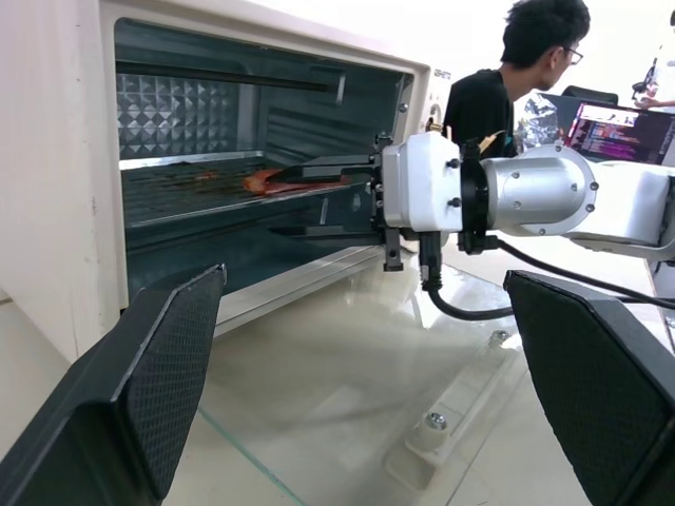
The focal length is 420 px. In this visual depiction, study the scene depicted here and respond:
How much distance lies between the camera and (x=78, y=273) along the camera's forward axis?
19.1 cm

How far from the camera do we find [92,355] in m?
0.063

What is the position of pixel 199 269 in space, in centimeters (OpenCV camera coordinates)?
(-3.0, 0.3, 9.2)

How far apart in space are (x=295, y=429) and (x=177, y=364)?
0.548 ft

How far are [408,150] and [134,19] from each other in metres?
0.141

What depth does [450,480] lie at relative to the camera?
20.5cm

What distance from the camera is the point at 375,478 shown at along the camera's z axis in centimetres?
20.2

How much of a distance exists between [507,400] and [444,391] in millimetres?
40

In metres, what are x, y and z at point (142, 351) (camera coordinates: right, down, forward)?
(-0.029, 0.015, 0.062)

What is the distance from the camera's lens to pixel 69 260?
194 mm

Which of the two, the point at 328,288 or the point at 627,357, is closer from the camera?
the point at 627,357

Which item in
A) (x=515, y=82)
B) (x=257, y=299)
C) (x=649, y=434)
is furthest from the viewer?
(x=515, y=82)

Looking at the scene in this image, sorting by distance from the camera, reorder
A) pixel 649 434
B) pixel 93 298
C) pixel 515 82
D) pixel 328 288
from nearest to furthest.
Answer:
pixel 649 434 < pixel 93 298 < pixel 328 288 < pixel 515 82

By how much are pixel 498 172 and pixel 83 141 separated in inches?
8.19

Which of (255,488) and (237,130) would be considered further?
(237,130)

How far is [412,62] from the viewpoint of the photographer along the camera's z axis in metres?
0.316

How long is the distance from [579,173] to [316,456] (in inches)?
8.50

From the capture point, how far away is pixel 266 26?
20.3 cm

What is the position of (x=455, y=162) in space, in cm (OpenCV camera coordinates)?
(6.6, -5.1, 23.1)

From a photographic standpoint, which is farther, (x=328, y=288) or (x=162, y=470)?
(x=328, y=288)

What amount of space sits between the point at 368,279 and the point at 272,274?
0.346 feet

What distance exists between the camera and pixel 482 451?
8.74 inches

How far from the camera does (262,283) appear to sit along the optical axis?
0.267m
